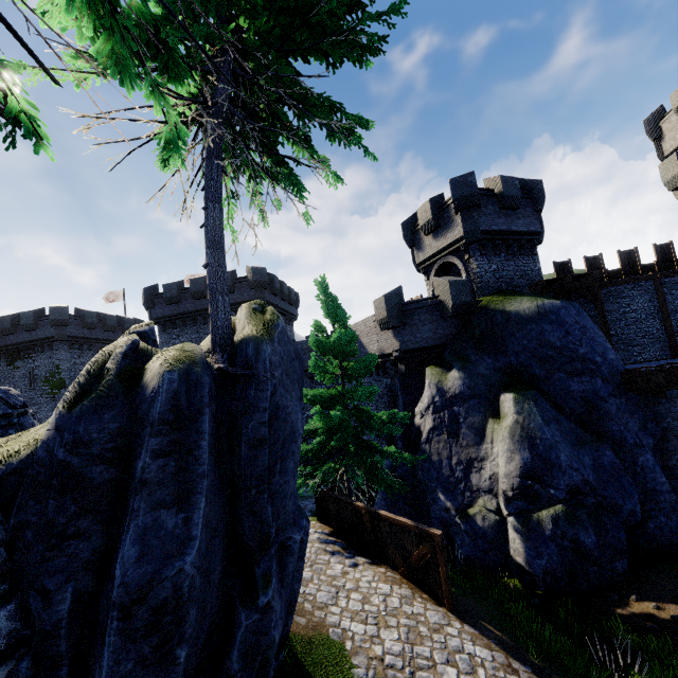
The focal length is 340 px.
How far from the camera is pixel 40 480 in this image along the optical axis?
292cm

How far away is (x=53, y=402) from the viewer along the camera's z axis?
31672mm

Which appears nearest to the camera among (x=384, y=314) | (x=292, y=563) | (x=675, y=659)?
(x=292, y=563)

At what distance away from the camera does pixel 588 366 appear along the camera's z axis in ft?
47.4

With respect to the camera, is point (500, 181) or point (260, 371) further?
point (500, 181)

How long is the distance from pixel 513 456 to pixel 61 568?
526 inches

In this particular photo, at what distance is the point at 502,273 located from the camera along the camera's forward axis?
1941 centimetres

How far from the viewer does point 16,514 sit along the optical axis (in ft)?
9.43

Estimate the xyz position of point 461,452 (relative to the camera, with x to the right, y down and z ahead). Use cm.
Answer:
(510, 475, 1413)

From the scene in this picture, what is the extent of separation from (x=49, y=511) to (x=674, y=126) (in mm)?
38167

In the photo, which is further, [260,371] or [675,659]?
[675,659]

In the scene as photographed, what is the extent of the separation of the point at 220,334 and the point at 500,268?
18905 millimetres

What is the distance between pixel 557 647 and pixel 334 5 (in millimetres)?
12931

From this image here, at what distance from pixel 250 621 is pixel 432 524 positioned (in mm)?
13677

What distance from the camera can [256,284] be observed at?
1124 inches

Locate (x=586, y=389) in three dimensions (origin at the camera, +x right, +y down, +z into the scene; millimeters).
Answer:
(10233, 2082, 14023)

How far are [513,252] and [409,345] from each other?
8580 millimetres

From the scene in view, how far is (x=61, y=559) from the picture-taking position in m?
2.81

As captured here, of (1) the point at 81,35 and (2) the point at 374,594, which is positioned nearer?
(1) the point at 81,35

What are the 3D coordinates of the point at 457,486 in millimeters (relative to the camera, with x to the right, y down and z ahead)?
(4747, 5940, 13625)

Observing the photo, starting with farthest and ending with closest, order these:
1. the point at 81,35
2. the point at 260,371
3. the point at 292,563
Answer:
the point at 292,563, the point at 260,371, the point at 81,35

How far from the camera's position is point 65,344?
3241 centimetres

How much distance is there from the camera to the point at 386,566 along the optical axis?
1054 cm
